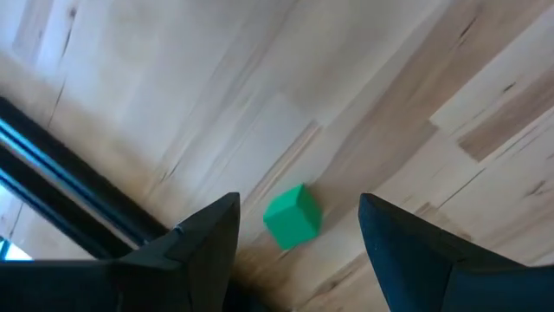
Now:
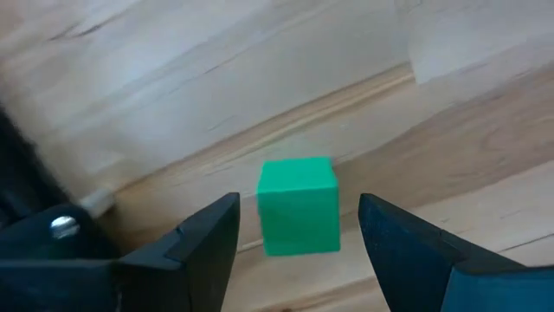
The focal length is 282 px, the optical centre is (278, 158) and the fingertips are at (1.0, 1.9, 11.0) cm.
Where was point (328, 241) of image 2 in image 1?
[302, 233]
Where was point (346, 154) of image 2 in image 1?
[310, 179]
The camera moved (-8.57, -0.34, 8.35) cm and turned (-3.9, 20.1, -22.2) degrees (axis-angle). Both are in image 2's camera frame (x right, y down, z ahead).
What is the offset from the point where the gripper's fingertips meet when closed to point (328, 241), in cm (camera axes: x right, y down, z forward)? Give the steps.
Same point in image 1: (302, 233)
Lens distortion: small
Without the rotation = (302, 233) rotated by (3.9, -20.1, 22.2) degrees = (176, 200)
Parallax in x = 176 - 328 = -152 px
Pixels from centre = 176 - 278 = -102 px
Depth = (focal length * move right - pixels from centre * move ahead) / parallax = (282 * (-8.57) - (-102) * 8.35) / (-152) = (-2416.74 - (-851.7)) / (-152) = -1565.04 / (-152) = 10.3 cm
Right of the camera = (x - centre x) * depth / focal length = (328 - 278) * 10.3 / 282 = 1.8 cm
Down from the camera = (y - centre y) * depth / focal length = (241 - 158) * 10.3 / 282 = 3.0 cm
From the fingertips = (right, down, depth) - fingertips = (1.8, 3.0, 10.3) - (1.0, 1.9, 11.0) = (0.8, 1.1, -0.7) cm
Between the fingers? yes
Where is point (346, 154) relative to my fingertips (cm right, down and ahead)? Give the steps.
Same point in image 1: (310, 179)
Lens distortion: small
Without the rotation = (310, 179) rotated by (3.9, -20.1, 22.2) degrees = (205, 152)
Parallax in x = 205 - 346 = -141 px
Pixels from centre = 205 - 278 = -73 px
Depth = (focal length * move right - pixels from centre * move ahead) / parallax = (282 * (-8.57) - (-73) * 8.35) / (-141) = (-2416.74 - (-609.55)) / (-141) = -1807.19 / (-141) = 12.8 cm
Right of the camera = (x - centre x) * depth / focal length = (346 - 278) * 12.8 / 282 = 3.1 cm
Down from the camera = (y - centre y) * depth / focal length = (154 - 158) * 12.8 / 282 = -0.2 cm
From the fingertips = (right, down, depth) - fingertips = (3.1, -0.2, 12.8) - (1.0, 1.9, 11.0) = (2.1, -2.1, 1.8) cm
Between the fingers? no
